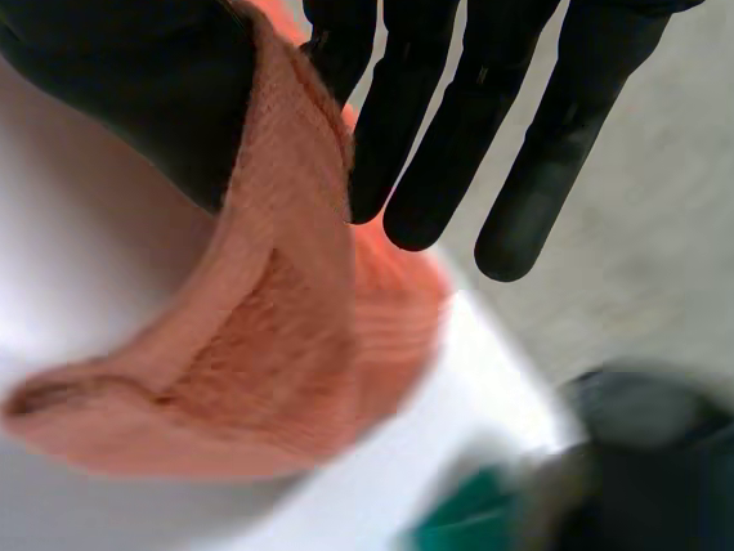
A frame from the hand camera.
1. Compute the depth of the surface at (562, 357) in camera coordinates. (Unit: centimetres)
About 57.9 centimetres.
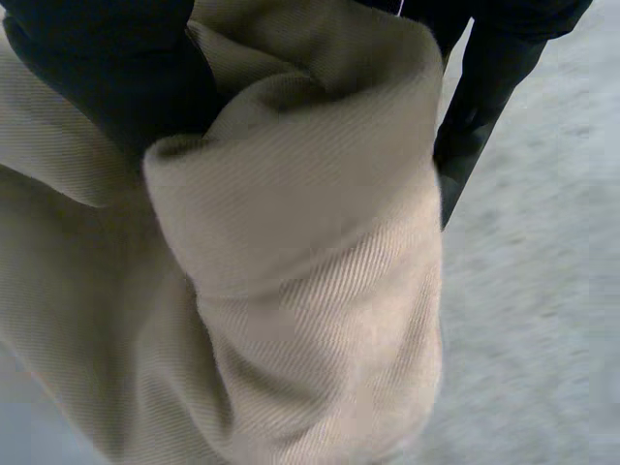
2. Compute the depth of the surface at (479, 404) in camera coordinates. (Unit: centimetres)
About 46.1 centimetres.
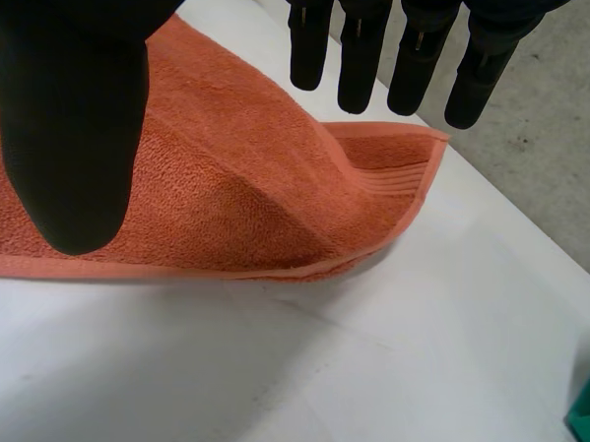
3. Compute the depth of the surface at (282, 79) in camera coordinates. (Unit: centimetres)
About 43.9 centimetres.
